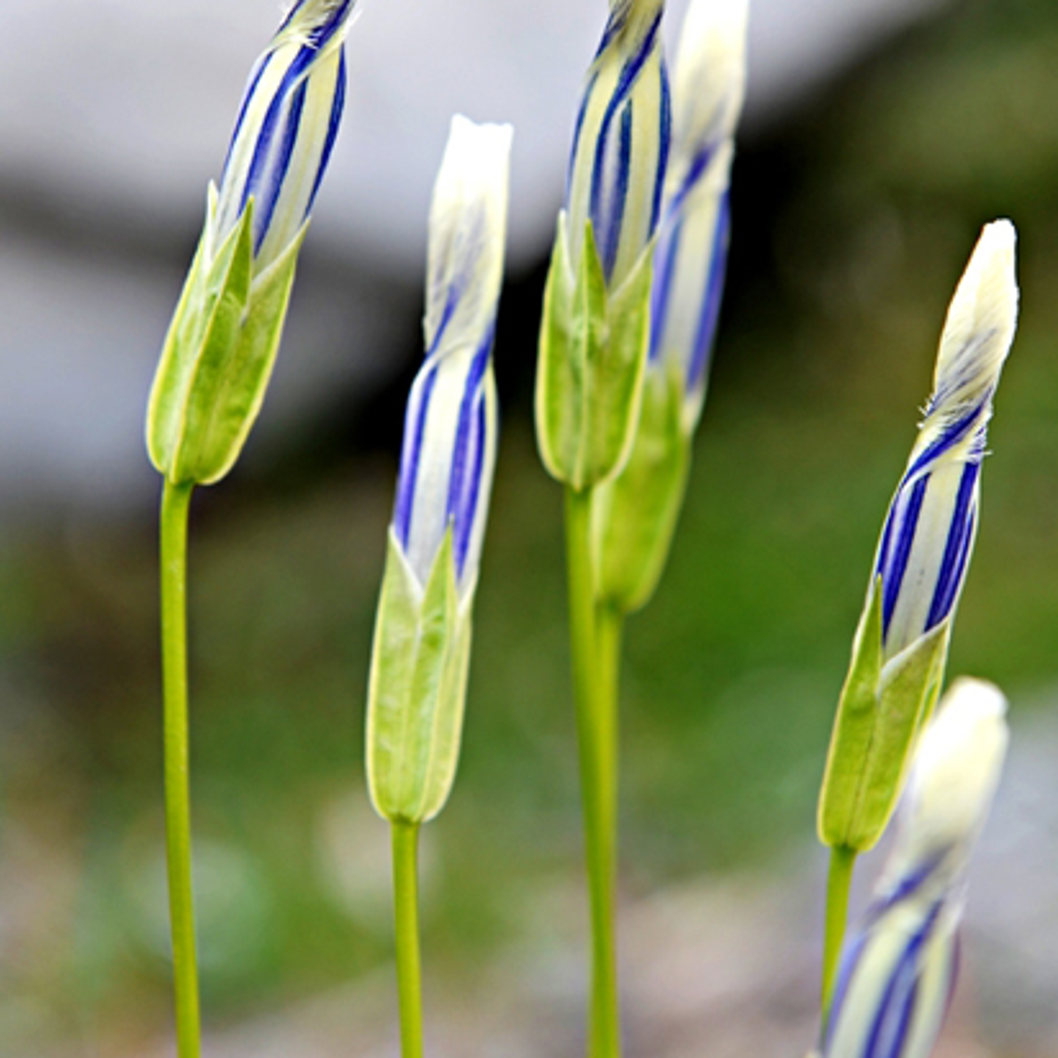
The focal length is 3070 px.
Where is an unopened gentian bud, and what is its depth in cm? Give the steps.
Location: (440, 489)
Endpoints: (404, 823), (481, 129)
Apparent span = sqrt((481 - 404)^2 + (823 - 129)^2) = 698 px
True span ≈ 4.5 cm
Depth = focal length * true span / apparent span = 3070 * 4.5 / 698 = 19.8 cm
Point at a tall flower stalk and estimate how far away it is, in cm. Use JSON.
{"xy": [237, 363], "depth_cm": 19.5}
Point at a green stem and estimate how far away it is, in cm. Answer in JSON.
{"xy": [599, 961], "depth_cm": 19.9}
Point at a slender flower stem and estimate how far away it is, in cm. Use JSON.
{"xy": [183, 920], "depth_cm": 19.1}
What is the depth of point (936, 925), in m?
0.171
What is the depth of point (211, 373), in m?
0.194
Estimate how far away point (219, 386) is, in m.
0.194
